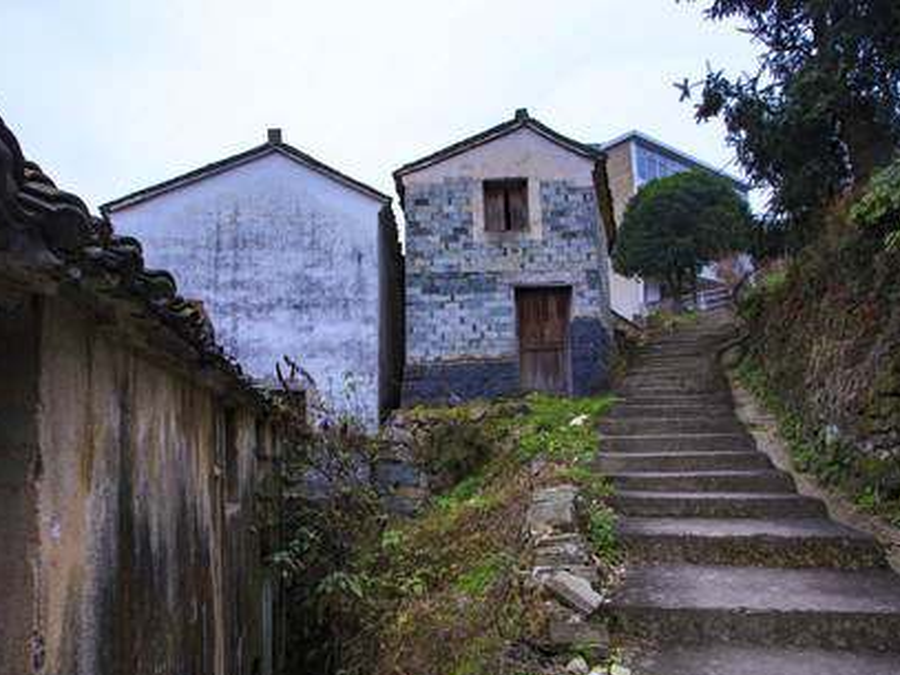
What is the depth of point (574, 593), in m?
3.82
